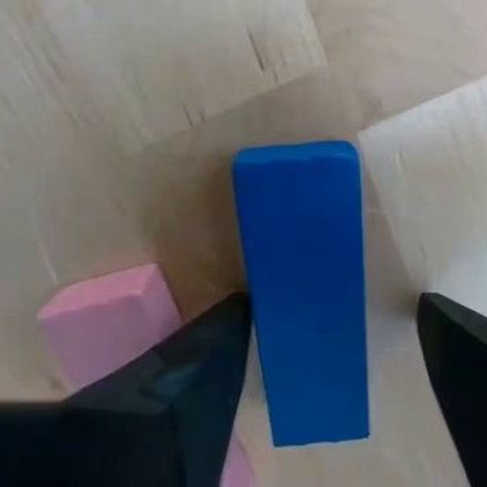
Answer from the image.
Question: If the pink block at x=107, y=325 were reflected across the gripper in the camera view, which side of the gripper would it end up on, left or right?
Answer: Right

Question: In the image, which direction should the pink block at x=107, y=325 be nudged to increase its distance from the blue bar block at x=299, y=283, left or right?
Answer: Left

